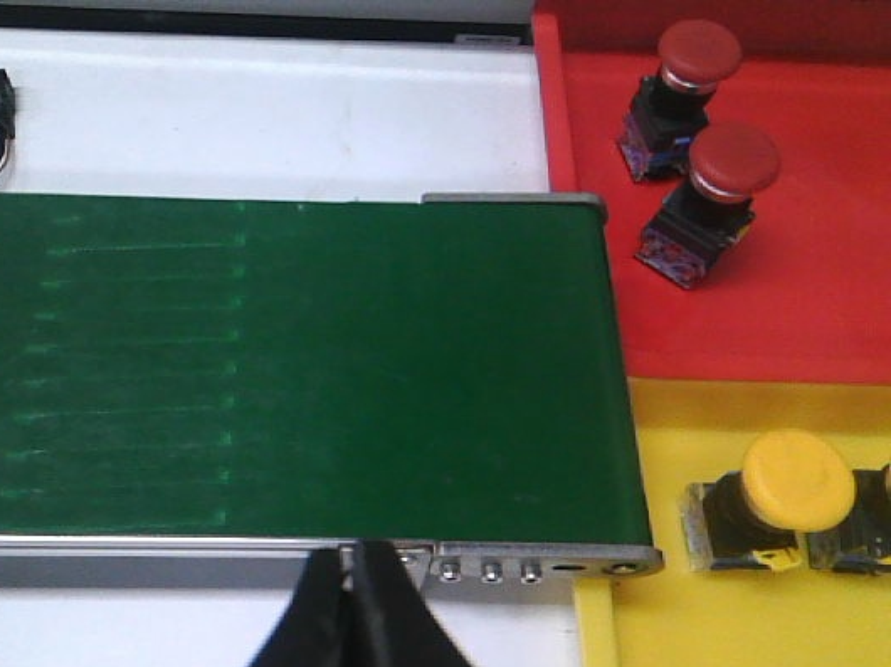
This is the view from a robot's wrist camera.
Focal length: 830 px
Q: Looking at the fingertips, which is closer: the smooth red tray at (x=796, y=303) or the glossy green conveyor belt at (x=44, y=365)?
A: glossy green conveyor belt
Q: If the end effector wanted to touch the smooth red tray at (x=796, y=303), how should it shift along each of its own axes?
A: right by 215 mm; down by 36 mm; forward by 301 mm
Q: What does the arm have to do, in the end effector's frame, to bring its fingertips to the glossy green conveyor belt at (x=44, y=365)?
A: left by 119 mm; down by 33 mm; forward by 198 mm
